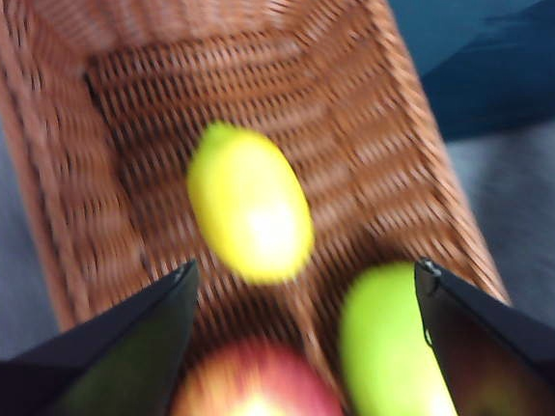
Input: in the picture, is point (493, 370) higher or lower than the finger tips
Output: Lower.
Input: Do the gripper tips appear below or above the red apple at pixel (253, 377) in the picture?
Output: Above.
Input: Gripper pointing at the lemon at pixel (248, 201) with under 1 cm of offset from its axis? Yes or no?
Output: No.
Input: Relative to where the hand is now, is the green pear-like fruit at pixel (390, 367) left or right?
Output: Right.
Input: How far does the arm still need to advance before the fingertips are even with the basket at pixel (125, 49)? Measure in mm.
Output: Roughly 153 mm.
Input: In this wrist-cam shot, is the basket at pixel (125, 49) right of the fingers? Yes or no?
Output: No.
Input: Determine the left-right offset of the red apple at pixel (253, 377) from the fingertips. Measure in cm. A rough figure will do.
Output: Left by 2 cm.
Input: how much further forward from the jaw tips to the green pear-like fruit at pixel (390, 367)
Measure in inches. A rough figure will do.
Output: Roughly 2 in.
